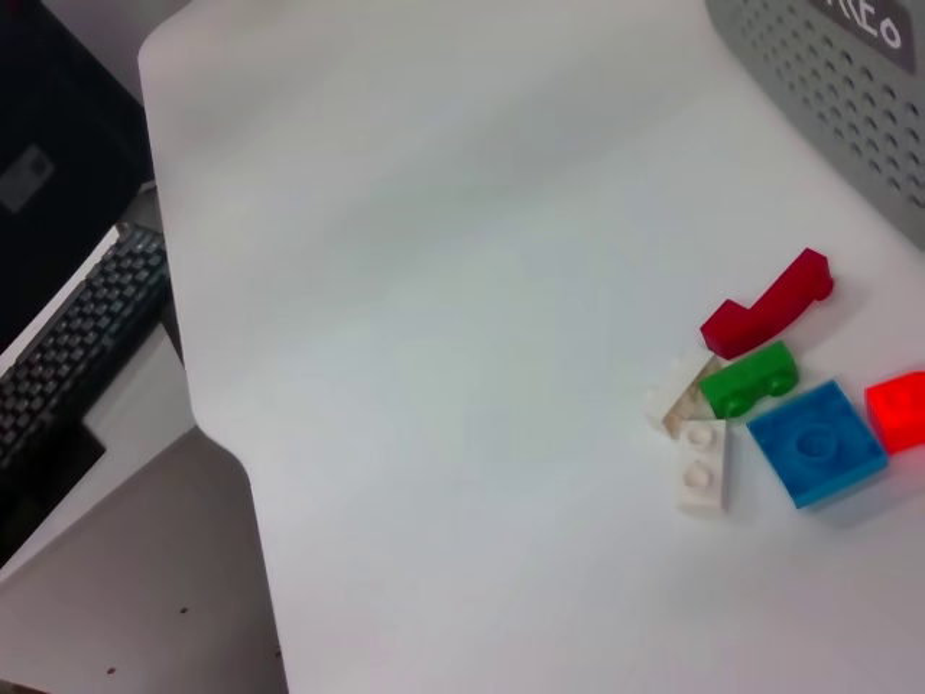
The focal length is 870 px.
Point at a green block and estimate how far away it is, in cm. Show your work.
Position in the image: (766, 372)
Edges: (710, 402), (794, 360)
Apparent size = sqrt((794 - 710)^2 + (402 - 360)^2) = 94 px
Real size: about 3.1 cm
Depth = focal length * real size / apparent size = 870 * 3.1 / 94 = 28.7 cm
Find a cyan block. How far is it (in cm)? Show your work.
Position in the image: (814, 440)
Edges: (795, 399), (841, 489)
Apparent size = sqrt((841 - 795)^2 + (489 - 399)^2) = 101 px
Real size: about 3.3 cm
Depth = focal length * real size / apparent size = 870 * 3.3 / 101 = 28.4 cm
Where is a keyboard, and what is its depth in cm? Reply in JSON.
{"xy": [107, 317], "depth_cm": 83.9}
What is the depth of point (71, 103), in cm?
71.8
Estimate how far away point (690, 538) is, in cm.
30.0
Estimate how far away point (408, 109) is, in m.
0.499
